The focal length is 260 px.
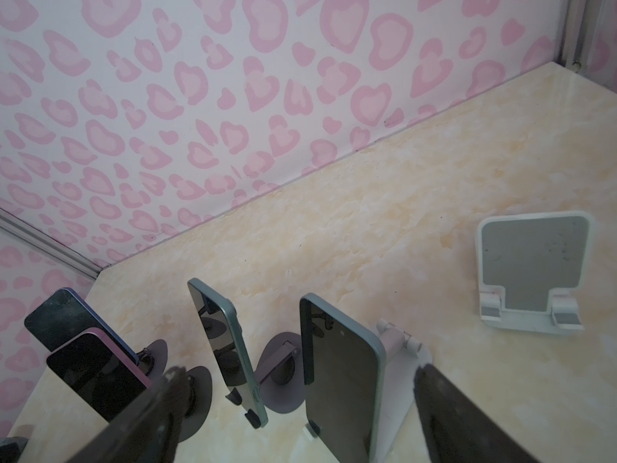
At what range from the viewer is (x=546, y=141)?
1.114ft

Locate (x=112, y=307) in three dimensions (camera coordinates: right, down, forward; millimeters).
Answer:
(-467, 168, 594)

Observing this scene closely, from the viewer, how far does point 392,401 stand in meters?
0.244

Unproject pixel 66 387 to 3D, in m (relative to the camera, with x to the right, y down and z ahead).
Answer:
(-0.484, 0.292, 0.495)

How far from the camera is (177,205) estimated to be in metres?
0.632

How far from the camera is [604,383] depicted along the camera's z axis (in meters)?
0.200

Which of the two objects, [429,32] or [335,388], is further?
[429,32]

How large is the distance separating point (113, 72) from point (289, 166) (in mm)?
344

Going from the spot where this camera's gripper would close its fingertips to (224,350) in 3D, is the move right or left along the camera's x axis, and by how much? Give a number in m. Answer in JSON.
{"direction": "left", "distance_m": 0.073}

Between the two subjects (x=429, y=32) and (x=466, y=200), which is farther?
(x=429, y=32)

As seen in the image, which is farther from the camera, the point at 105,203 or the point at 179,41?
the point at 105,203

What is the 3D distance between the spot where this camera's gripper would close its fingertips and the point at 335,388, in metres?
0.118

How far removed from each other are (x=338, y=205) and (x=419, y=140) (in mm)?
172

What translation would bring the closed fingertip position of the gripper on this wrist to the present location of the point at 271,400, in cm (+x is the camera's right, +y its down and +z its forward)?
(-3.9, 13.5, 20.7)

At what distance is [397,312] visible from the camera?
0.297 m

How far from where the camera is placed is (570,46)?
1.346ft

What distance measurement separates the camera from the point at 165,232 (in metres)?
0.694

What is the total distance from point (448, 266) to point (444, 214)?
0.073 m

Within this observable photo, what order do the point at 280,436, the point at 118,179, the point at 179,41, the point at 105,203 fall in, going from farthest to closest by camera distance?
the point at 105,203, the point at 118,179, the point at 179,41, the point at 280,436

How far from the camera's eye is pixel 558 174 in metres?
0.307

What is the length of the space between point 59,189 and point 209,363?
0.567 metres

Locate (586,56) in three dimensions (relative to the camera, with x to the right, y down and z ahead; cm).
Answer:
(42.3, -25.0, 41.3)

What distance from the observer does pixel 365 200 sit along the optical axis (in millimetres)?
422

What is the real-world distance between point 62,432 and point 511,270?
0.692 meters

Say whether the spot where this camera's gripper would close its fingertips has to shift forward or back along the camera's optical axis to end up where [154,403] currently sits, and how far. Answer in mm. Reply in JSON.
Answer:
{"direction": "back", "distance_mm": 18}

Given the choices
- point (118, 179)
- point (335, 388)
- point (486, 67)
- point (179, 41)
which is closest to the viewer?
point (335, 388)

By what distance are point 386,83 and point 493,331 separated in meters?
0.393
